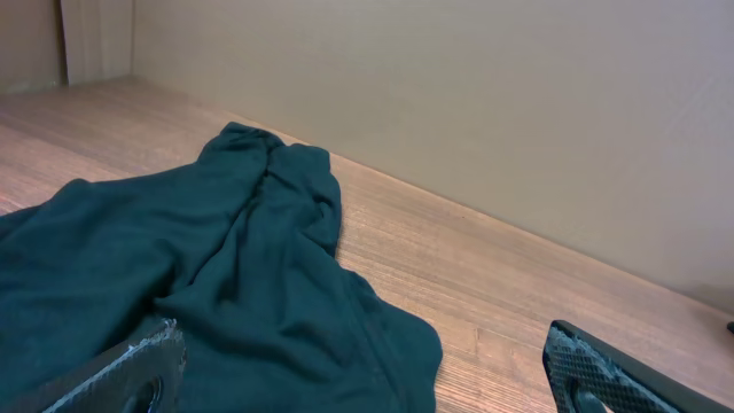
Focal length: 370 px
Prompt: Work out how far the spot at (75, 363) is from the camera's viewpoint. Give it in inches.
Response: I'd say 8.2 in.

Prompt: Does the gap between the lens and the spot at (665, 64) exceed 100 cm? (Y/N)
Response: N

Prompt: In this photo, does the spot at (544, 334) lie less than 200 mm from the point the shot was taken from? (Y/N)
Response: N

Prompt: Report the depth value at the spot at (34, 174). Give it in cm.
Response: The camera is 35.6 cm from the spot at (34, 174).

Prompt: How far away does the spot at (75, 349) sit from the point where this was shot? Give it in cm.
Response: Somewhere near 21.4 cm.

